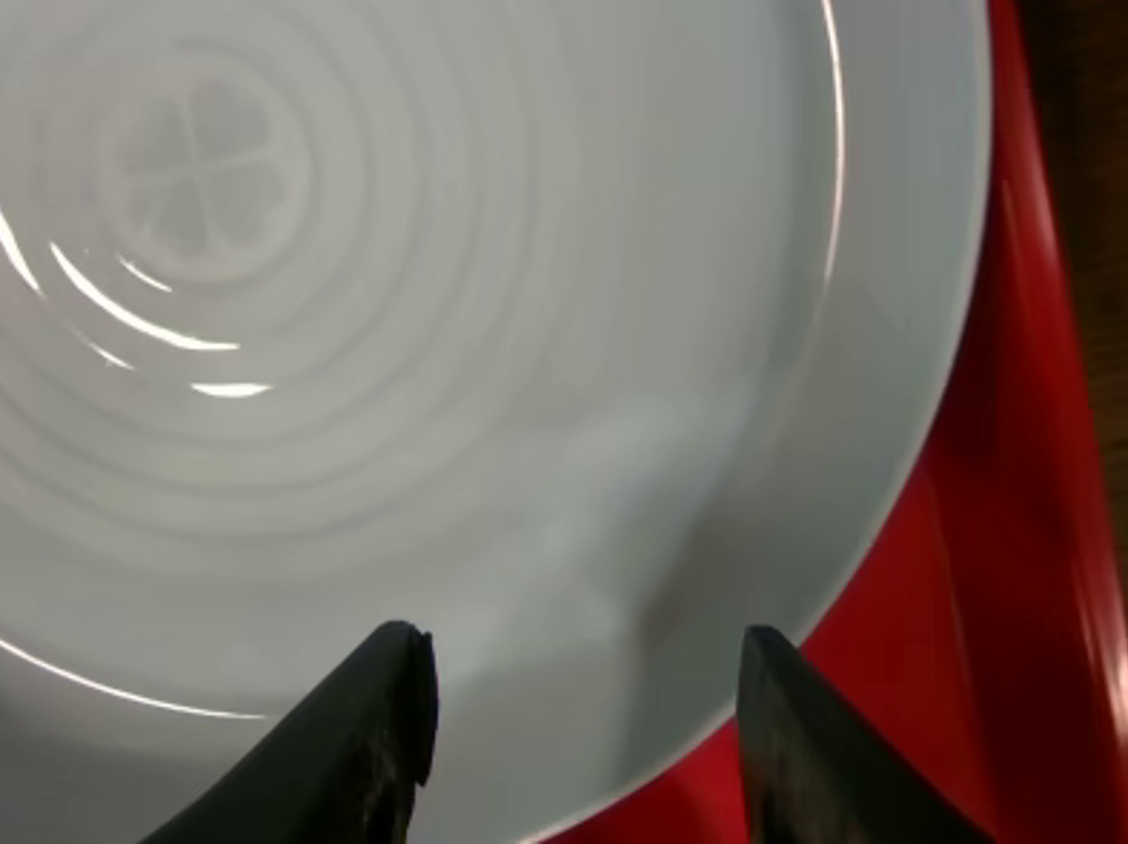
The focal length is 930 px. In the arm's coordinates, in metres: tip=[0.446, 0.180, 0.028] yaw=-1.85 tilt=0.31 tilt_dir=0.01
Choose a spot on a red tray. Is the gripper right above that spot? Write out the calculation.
Red tray: pixel (969, 642)
Spot straight below the gripper: (596, 552)
Error right in the image ≈ 0.050 m
Error up in the image ≈ -0.011 m
Image right, in the arm's axes = (cos(yaw), sin(yaw)) = (cos(-1.85), sin(-1.85)) = (-0.276, -0.961)
Image up, in the arm's axes = (-sin(yaw), cos(yaw)) = (0.961, -0.276)
Move = error right * image right + error up * image up = 0.050 * (-0.276, -0.961) + (-0.011) * (0.961, -0.276) = (-0.024, -0.045) m
Target = tip + move = (0.446, 0.180) + (-0.024, -0.045) = (0.422, 0.135) m
Distance to move = sqrt((-0.024)^2 + (-0.045)^2) = 0.051 m
Lined up (within 0.02 m)? 0.051 >= 0.02, so no
